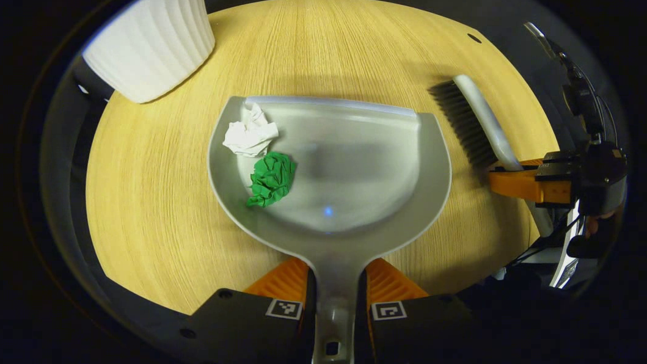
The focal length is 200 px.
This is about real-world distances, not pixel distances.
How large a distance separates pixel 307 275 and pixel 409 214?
9.6cm

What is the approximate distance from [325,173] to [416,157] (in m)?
0.09

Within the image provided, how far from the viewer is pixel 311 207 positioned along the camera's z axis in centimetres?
16.2

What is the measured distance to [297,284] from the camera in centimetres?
9.8

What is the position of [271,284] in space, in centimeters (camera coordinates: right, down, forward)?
(-3.0, 6.7, 9.6)

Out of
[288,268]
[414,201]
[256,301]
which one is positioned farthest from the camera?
[414,201]

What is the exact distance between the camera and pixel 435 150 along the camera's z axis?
15.2 centimetres

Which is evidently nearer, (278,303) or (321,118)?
(278,303)

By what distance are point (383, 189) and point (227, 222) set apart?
0.15m

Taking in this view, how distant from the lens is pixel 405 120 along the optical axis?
166 mm

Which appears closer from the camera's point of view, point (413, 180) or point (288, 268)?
point (288, 268)

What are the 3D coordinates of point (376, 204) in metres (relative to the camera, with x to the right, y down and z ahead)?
(0.045, 0.022, 0.163)

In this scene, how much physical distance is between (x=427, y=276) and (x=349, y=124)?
19.6 centimetres

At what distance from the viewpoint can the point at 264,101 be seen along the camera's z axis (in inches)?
6.24

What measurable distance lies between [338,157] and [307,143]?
0.100ft

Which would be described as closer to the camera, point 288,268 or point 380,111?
point 288,268

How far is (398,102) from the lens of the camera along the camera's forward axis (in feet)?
0.63

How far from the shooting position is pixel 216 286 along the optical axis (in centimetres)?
15.1

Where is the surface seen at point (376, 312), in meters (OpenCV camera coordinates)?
(0.022, 0.067, 0.067)

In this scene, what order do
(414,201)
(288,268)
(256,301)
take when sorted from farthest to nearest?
(414,201) > (288,268) > (256,301)

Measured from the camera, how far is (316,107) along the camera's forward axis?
0.530ft

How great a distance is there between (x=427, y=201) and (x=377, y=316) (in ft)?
0.37

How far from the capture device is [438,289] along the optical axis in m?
0.16
